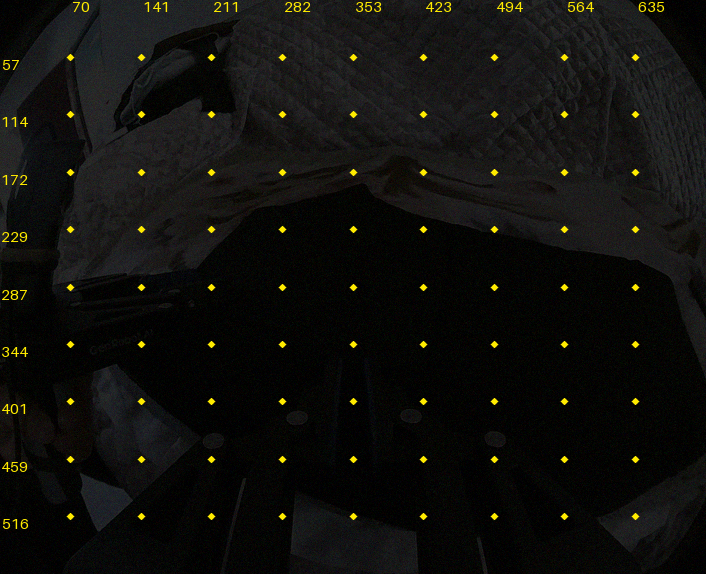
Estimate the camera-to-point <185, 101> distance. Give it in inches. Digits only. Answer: 16.5
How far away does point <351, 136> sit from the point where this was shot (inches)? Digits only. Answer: 18.4
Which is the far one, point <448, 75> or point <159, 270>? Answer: point <448, 75>
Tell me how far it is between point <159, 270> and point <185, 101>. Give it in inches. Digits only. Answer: 19.7
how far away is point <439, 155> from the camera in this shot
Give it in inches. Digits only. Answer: 15.5
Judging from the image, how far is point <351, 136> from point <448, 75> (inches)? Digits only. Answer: 9.1
